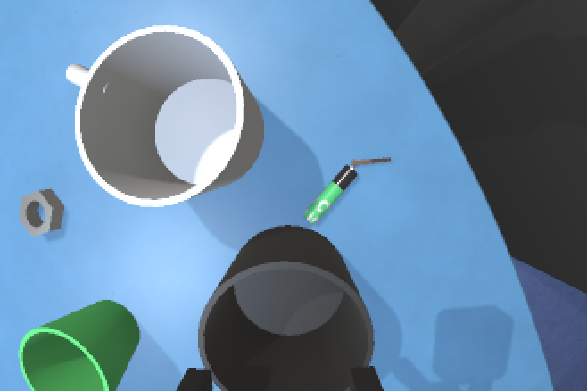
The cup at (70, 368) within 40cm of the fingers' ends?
Yes
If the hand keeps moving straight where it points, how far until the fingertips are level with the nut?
10.1cm
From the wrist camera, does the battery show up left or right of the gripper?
Right
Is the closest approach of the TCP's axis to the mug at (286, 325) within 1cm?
No
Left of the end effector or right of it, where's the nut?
Left
